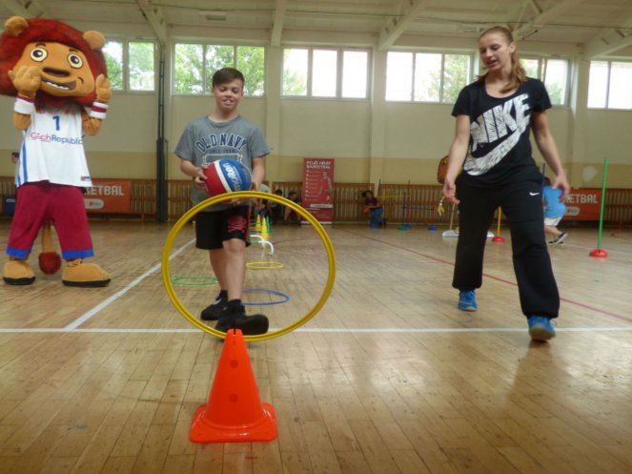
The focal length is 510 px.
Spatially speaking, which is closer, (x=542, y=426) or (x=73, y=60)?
(x=542, y=426)

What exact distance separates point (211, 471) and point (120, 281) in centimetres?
376

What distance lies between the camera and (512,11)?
16244 millimetres

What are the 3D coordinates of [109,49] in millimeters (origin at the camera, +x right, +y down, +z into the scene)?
(-7005, -6359, 16821)

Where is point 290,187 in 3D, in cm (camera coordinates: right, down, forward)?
(-92, -174, 1788)

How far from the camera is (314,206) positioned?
57.9 ft

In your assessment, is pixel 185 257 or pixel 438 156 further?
pixel 438 156

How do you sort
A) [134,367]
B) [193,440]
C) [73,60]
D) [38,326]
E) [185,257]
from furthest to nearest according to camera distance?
1. [185,257]
2. [73,60]
3. [38,326]
4. [134,367]
5. [193,440]

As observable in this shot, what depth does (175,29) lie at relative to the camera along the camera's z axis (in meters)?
16.8

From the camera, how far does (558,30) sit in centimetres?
1817

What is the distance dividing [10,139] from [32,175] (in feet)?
48.3

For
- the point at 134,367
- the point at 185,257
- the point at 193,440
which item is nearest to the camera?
the point at 193,440

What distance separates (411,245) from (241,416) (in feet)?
29.0

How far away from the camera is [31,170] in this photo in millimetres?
4288

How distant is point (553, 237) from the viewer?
37.9 ft

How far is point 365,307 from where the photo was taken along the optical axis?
3.92m

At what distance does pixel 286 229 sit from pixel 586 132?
12.1 meters

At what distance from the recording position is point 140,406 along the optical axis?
1855mm

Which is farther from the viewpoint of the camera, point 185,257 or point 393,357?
point 185,257

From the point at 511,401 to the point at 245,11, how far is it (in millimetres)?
16356

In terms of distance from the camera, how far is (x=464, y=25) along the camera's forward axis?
16875 millimetres

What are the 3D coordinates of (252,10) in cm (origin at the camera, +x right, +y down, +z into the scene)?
(-200, -706, 1577)

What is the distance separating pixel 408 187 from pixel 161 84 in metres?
9.28
